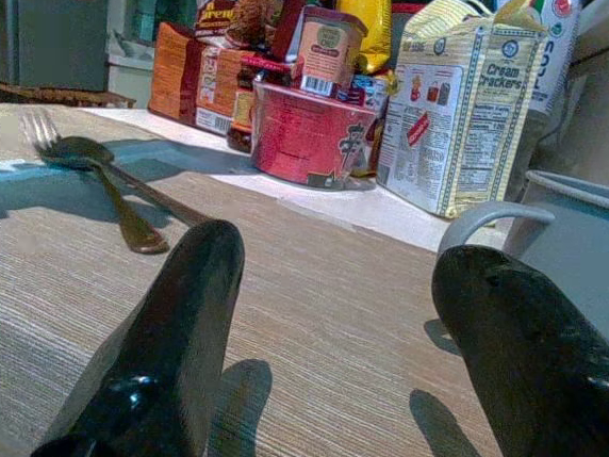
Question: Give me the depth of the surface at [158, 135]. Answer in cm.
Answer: Around 47.5 centimeters.

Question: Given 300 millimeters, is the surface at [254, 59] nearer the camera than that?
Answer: no

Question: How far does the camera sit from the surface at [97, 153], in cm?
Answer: 31.4 centimeters or so.

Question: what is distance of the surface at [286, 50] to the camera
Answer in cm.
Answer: 53.4 centimeters from the camera.

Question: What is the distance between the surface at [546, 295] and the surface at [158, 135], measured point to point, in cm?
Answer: Just about 46.5 centimeters.

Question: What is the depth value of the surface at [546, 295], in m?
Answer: That's 0.073 meters.

